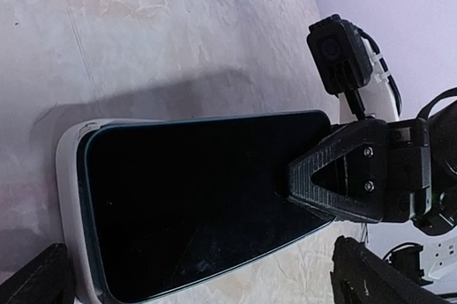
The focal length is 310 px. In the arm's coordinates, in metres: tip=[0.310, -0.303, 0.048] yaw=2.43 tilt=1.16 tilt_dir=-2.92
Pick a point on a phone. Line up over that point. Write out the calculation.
Phone: at (197, 204)
Going straight down, the gripper lands at: (154, 257)
Offset right in the image ≈ 0.016 m
Offset up in the image ≈ 0.021 m
Image right, in the arm's axes = (cos(yaw), sin(yaw)) = (cos(2.43), sin(2.43)) = (-0.757, 0.653)
Image up, in the arm's axes = (-sin(yaw), cos(yaw)) = (-0.653, -0.757)
Move = offset right · image right + offset up · image up = 0.016 · (-0.757, 0.653) + 0.021 · (-0.653, -0.757) = (-0.026, -0.005) m
New position = tip + move = (0.310, -0.303) + (-0.026, -0.005) = (0.284, -0.308) m
Length of the move = √((-0.026)² + (-0.005)²) = 0.026 m
Lined up before moving (within 0.02 m)? 0.026 ≥ 0.02, so no
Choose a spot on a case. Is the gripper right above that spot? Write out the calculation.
Case: at (71, 188)
Going straight down, the gripper lands at: (154, 257)
Offset right in the image ≈ -0.029 m
Offset up in the image ≈ 0.023 m
Image right, in the arm's axes = (cos(yaw), sin(yaw)) = (cos(2.43), sin(2.43)) = (-0.757, 0.653)
Image up, in the arm's axes = (-sin(yaw), cos(yaw)) = (-0.653, -0.757)
Move = offset right · image right + offset up · image up = -0.029 · (-0.757, 0.653) + 0.023 · (-0.653, -0.757) = (0.007, -0.036) m
New position = tip + move = (0.310, -0.303) + (0.007, -0.036) = (0.317, -0.339) m
Length of the move = √(0.007² + (-0.036)²) = 0.037 m
Lined up (within 0.02 m)? 0.037 ≥ 0.02, so no
